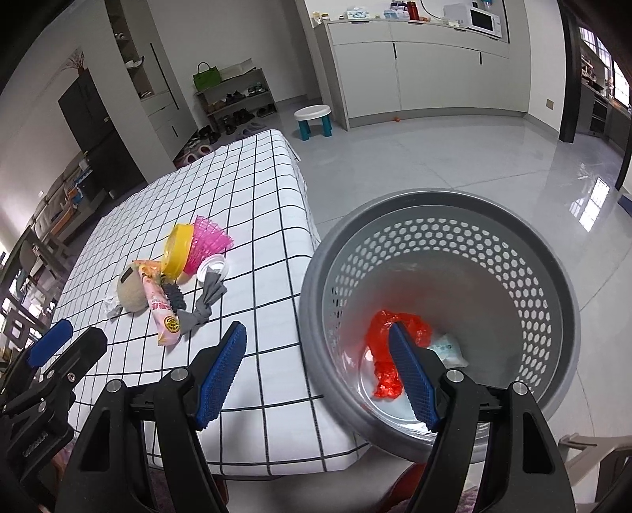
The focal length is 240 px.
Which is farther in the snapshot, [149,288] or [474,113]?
[474,113]

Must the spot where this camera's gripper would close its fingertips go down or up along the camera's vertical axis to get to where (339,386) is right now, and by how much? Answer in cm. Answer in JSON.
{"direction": "down", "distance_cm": 3.7}

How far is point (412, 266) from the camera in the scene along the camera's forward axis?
0.311m

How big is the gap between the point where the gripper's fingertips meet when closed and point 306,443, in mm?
87

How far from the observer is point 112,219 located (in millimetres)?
526

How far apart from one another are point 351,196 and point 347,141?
0.628 m

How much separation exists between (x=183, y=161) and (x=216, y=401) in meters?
2.436

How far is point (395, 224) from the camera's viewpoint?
0.868ft

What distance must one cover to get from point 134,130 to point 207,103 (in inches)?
44.06

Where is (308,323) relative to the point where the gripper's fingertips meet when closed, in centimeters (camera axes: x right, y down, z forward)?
(-0.7, 0.3, 4.4)

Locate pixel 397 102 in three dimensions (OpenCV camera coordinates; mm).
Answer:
(573, -1199, 1367)

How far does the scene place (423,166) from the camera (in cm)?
106.6

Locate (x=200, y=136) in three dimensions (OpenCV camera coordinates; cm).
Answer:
(-141.2, -161.4, 237.5)

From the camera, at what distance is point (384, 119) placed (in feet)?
4.860

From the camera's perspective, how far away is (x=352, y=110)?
140.0cm

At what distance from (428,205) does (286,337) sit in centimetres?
20.6

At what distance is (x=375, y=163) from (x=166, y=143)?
1.814 metres

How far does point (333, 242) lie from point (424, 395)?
0.162 meters

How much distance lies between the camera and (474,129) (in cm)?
127.9

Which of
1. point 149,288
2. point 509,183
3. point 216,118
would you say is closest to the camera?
point 149,288

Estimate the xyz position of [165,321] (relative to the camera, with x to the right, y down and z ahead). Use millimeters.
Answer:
(-152, 52, 206)

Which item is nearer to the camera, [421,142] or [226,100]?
[421,142]

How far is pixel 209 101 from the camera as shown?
2126 millimetres

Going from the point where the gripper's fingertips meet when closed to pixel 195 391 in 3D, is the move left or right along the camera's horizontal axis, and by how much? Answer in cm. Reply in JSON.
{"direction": "left", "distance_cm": 4.2}

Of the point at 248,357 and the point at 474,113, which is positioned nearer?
the point at 248,357

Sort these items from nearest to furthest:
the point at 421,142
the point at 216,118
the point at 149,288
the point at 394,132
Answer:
the point at 149,288
the point at 421,142
the point at 394,132
the point at 216,118

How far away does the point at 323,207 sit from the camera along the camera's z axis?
3.359 ft
